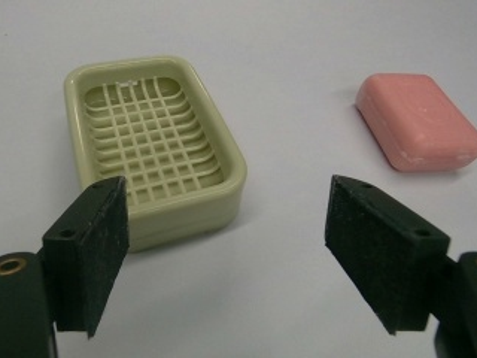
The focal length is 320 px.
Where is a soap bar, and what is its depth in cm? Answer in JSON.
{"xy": [419, 120], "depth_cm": 20.7}
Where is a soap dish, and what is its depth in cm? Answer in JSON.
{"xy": [154, 146], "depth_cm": 19.3}
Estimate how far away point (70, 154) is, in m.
0.204
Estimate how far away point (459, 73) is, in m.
0.296
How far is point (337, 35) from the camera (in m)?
0.322
